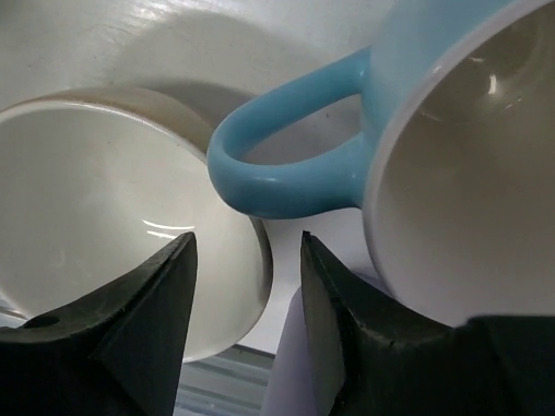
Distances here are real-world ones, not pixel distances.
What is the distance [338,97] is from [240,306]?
0.088 meters

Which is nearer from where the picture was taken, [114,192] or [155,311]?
[155,311]

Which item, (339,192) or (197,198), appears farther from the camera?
(197,198)

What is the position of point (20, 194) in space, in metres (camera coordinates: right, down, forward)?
(-0.102, -0.005, 0.166)

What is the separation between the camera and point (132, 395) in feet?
0.265

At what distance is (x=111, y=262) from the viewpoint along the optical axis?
0.211 metres

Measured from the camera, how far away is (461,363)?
0.038 metres

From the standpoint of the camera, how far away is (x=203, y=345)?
0.173m

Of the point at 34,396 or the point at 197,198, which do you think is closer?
the point at 34,396

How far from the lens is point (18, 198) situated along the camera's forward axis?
0.165 m

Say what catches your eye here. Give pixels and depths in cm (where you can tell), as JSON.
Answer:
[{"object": "light blue mug", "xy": [472, 174]}, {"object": "cream bowl", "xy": [89, 216], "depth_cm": 20.7}]

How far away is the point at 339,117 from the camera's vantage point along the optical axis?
17.8 centimetres

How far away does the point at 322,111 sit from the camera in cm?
17.8

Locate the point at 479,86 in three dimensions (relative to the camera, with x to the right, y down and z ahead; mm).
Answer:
(75, -46, 161)

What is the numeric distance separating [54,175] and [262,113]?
0.389 ft

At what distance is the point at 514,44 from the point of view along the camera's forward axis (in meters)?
0.151

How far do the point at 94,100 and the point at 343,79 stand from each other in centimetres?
7.1

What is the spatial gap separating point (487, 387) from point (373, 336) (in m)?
0.033
